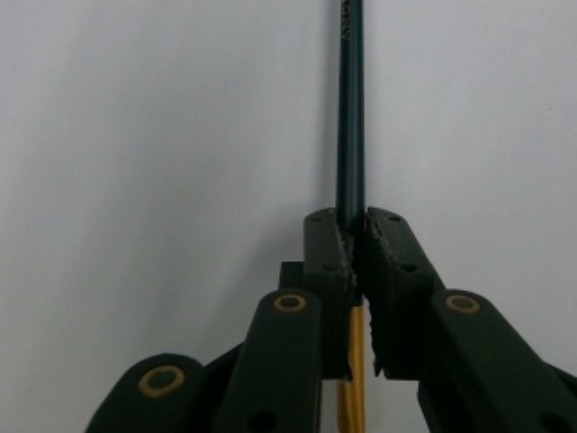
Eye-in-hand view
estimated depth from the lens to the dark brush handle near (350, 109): 100mm
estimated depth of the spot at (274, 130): 117mm
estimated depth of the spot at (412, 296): 72mm
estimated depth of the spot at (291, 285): 79mm
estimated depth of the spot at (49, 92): 123mm
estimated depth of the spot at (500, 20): 111mm
